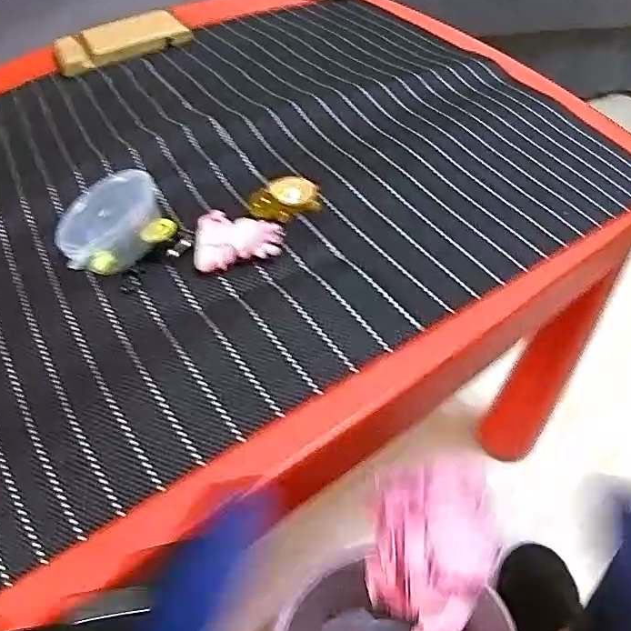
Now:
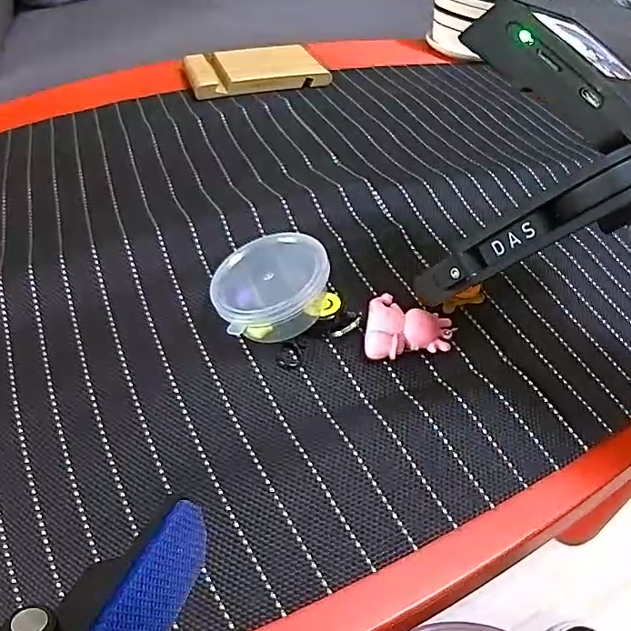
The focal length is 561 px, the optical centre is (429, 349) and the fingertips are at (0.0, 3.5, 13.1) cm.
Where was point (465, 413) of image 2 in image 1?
[296, 309]
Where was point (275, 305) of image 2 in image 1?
[106, 235]
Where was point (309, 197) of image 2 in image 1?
[156, 141]
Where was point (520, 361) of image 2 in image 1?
[356, 255]
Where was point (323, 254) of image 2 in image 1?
[151, 185]
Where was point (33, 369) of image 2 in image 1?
out of view
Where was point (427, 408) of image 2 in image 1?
[257, 309]
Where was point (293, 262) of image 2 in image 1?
[125, 197]
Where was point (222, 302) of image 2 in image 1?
[65, 243]
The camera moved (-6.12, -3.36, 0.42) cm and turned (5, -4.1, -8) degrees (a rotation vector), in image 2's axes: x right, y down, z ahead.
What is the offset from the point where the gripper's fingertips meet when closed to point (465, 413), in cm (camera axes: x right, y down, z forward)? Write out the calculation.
In image 1: (296, 309)
Lens distortion: small
With the camera's turn undone = (296, 309) rotated by (-5, 4.1, 8) degrees = (341, 343)
Parallax in x = 341 - 465 = -124 px
Pixels from centre = 341 - 429 = -88 px
Depth = (focal length * move right - pixels from centre * move ahead) / parallax = (561 * (-6.12) - (-88) * 0.42) / (-124) = (-3433.32 - (-36.96)) / (-124) = -3396.36 / (-124) = 27.4 cm
Right of the camera = (x - centre x) * depth / focal length = (465 - 429) * 27.4 / 561 = 1.8 cm
Down from the camera = (y - centre y) * depth / focal length = (413 - 349) * 27.4 / 561 = 3.1 cm
From the fingertips = (right, down, depth) - fingertips = (1.8, 3.1, 27.4) - (0.0, 3.5, 13.1) = (1.8, -0.4, 14.3) cm
Between the fingers? no
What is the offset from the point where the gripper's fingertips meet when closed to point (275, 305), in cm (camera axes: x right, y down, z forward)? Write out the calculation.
In image 1: (106, 235)
Lens distortion: too large to triangulate
Depth: about 24.9 cm
Right of the camera: about -7.0 cm
Down from the camera: about -2.0 cm
From the fingertips = (right, down, depth) - fingertips = (-7.0, -2.0, 24.9) - (0.0, 3.5, 13.1) = (-7.0, -5.5, 11.8) cm
Between the fingers? no
